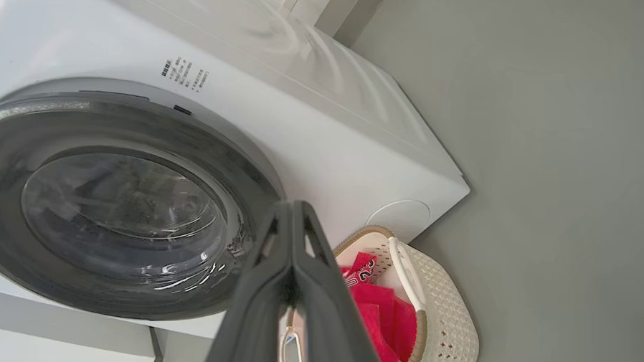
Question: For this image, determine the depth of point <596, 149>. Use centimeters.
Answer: Roughly 46.7 cm.

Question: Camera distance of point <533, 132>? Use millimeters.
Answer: Roughly 546 mm from the viewpoint.

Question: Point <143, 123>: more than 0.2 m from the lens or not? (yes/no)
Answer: Yes.

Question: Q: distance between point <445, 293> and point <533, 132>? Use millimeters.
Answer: Estimated: 269 mm.

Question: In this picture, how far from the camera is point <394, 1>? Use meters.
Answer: Depth: 1.080 m.

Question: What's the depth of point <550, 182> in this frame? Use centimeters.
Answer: It's about 50.1 cm away.

